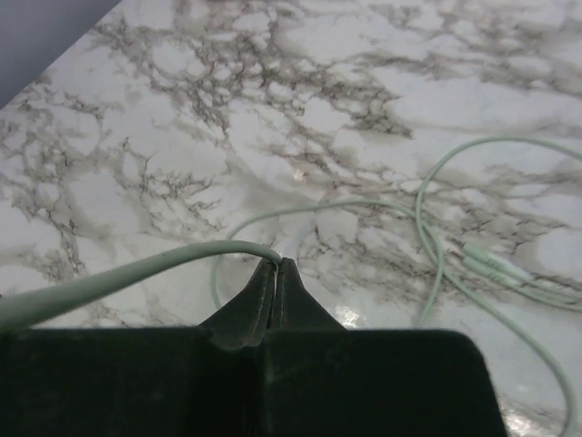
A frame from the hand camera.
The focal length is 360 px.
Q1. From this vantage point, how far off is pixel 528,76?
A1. roughly 0.36 m

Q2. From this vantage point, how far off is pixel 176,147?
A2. roughly 0.42 m

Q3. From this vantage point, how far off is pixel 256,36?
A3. roughly 0.48 m

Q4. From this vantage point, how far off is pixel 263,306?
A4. roughly 0.09 m

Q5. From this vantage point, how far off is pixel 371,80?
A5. roughly 0.40 m

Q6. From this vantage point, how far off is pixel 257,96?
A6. roughly 0.43 m

